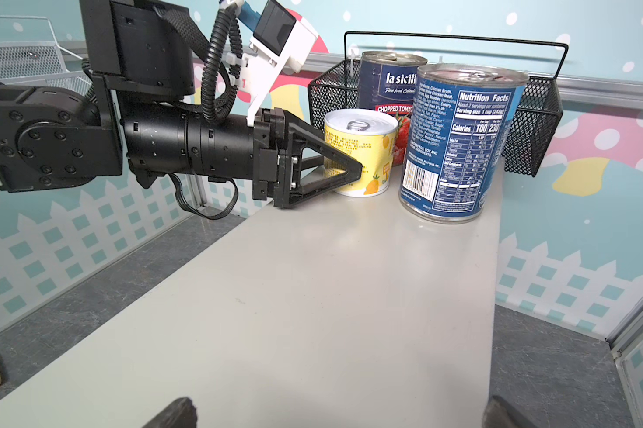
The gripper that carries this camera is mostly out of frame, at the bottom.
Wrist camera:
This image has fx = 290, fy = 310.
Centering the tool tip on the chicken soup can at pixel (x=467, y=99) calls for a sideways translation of 9.6 cm right.
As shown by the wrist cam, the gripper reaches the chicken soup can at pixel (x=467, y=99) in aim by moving up.
